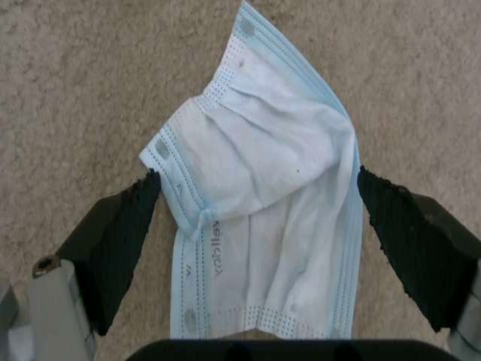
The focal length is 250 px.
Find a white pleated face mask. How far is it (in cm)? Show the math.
Location: (256, 158)
Opposite edges: (162, 178), (359, 165)
Span in pixels = √((359 - 162)² + (178 - 165)²) = 197 px
True span ≈ 10.6 cm
Depth = focal length · true span / span in pixels = 250 · 10.6 / 197 = 13.5 cm
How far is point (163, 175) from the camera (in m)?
0.12
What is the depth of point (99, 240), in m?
0.07
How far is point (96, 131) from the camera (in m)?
0.12
